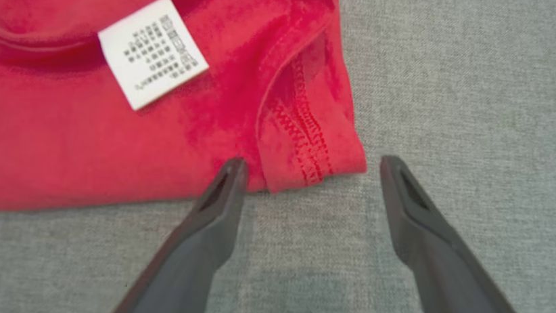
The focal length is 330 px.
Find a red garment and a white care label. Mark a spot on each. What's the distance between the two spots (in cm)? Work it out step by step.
Red garment: pixel (7, 131), depth ≈ 11.0 cm
White care label: pixel (151, 51), depth ≈ 10.2 cm
Gap in the image plane ≈ 5.9 cm
Depth gap = 11.0 - 10.2 = 0.8 cm
Total distance = √(gap in the image plane² + depth gap²) = √(5.9² + 0.8²) = 6.0 cm
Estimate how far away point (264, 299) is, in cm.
11.3
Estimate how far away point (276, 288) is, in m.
0.11
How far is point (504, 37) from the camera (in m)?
0.16
